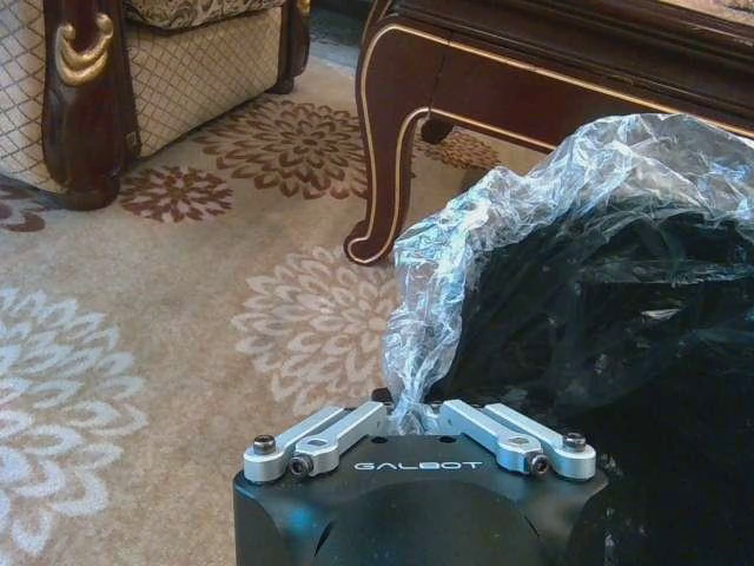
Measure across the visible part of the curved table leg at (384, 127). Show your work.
Real size ≈ 41.6 cm
Edge pixels: (353, 259), (409, 28)
Size in pixels = √((409 - 353)² + (259 - 28)²) = 238 px
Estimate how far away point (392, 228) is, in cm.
85.8
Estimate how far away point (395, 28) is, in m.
0.647
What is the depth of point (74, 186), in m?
0.805
